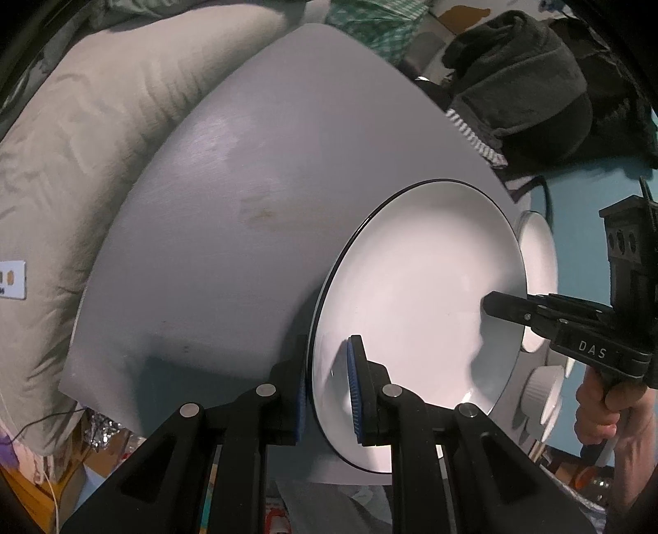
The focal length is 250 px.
<question>need distance the spot at column 344, row 359 to the spot at column 300, row 302
In millimeters, please. Return JSON.</question>
<answer>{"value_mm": 51}</answer>
<question>I need to know which is nearer the camera, the spot at column 174, row 112 or the spot at column 191, row 233. Return JSON.</question>
<answer>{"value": "spot at column 191, row 233"}</answer>
<question>Can you tell how far the spot at column 397, row 277 is from the camera in millimeters? Return JSON.</question>
<answer>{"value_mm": 130}</answer>
<question>How far is the spot at column 402, row 467 from me, looking through this camera in millimeters? Return JSON.</question>
<answer>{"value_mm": 44}</answer>
<question>Say the depth of the spot at column 344, row 359. In millimeters, please. Return JSON.</question>
<answer>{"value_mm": 117}</answer>
<question>How far into the scene is the spot at column 237, row 207, counting from the camera in millimeters? Return JSON.</question>
<answer>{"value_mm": 136}</answer>
